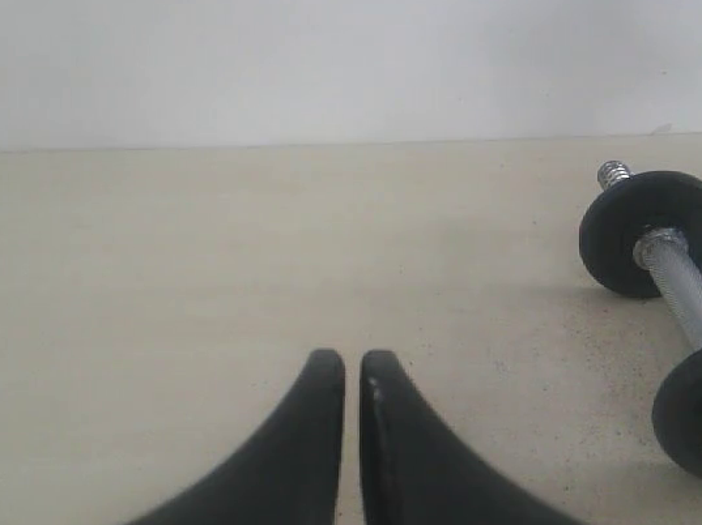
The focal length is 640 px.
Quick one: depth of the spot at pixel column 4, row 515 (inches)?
13 inches
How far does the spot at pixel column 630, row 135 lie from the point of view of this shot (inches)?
26 inches
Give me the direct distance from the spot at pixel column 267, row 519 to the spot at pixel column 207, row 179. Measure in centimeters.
58 centimeters
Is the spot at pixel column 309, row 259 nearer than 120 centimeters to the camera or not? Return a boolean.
true
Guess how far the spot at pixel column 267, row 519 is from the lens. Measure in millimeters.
62 millimeters
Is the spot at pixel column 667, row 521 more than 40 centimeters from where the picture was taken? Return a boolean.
false
